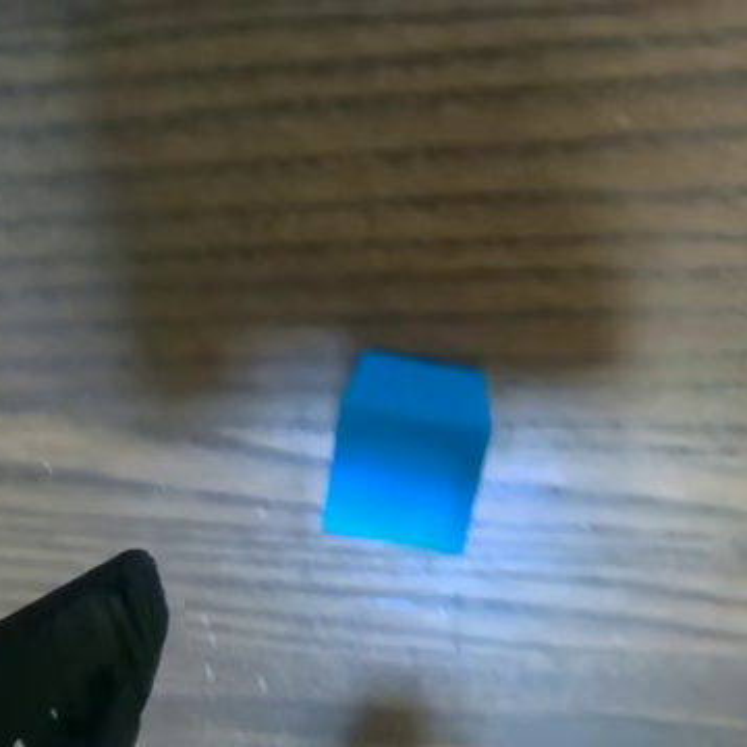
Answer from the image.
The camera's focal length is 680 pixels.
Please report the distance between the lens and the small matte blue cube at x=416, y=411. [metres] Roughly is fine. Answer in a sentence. The distance from the camera to the small matte blue cube at x=416, y=411 comes out to 0.11 m.
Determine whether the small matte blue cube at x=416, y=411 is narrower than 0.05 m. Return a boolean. true
